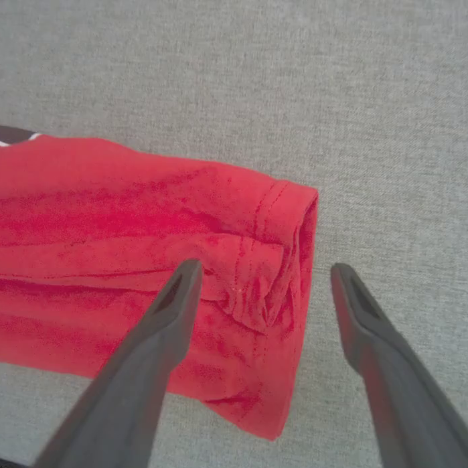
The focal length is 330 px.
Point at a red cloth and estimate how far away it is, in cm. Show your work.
Location: (7, 248)
Edges: (34, 367), (81, 139)
Size in pixels = sqrt((81 - 34)**2 + (367 - 139)**2) = 233 px
Actual size ~ 11.6 cm
Depth = focal length * actual size / size in pixels = 330 * 11.6 / 233 = 16.4 cm
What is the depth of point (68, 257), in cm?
15.0
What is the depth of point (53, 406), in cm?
16.4
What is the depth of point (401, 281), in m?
0.148
